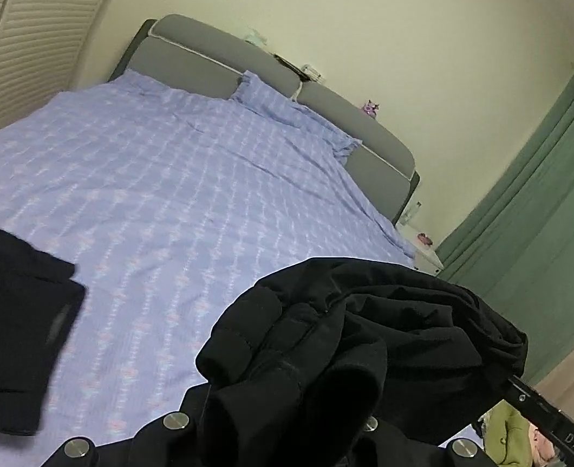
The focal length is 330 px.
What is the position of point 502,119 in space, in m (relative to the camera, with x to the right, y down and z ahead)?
(1.592, -0.894, 1.996)

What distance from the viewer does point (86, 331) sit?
42.0cm

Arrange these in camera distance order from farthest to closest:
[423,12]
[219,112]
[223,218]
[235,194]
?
1. [423,12]
2. [219,112]
3. [235,194]
4. [223,218]

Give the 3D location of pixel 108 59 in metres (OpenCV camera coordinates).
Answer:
(-1.108, -1.163, 1.711)

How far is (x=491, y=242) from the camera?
1944 mm

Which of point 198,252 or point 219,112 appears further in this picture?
point 219,112

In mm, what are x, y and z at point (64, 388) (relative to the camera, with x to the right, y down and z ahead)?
(-298, 199, 336)

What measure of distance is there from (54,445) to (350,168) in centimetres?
178.4

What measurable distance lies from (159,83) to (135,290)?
123.6cm

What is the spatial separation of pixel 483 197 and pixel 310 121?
1.576m

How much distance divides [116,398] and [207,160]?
2.793ft

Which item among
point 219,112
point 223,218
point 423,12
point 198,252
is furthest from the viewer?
point 423,12

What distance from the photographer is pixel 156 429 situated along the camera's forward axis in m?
0.068

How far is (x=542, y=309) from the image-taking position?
1.435 m

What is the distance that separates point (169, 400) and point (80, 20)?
2.078m

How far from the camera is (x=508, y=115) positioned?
1977 mm

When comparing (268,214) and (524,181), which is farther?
(524,181)

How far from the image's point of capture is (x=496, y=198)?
6.799 feet

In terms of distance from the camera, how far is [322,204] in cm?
141.8

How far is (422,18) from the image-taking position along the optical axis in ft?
5.546

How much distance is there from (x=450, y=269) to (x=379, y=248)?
42.82 inches

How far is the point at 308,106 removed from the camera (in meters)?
1.760
